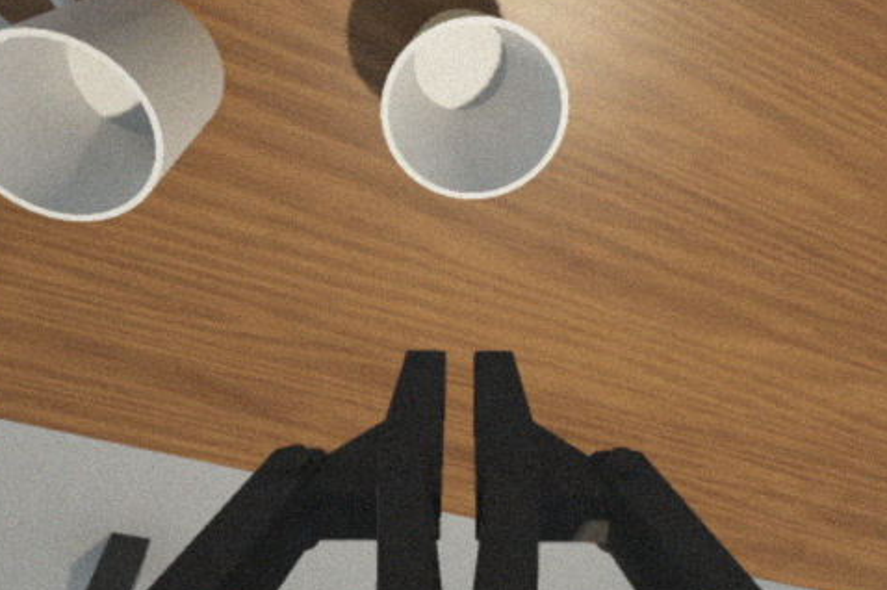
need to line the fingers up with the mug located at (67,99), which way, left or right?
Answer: left
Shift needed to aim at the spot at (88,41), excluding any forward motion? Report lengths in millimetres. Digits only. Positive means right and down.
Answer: [-157, -24]
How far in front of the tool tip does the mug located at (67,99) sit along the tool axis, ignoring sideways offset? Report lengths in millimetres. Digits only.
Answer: 267
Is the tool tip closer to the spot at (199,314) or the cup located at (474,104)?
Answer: cup located at (474,104)
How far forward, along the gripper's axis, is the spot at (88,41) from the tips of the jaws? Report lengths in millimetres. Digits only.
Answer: 183
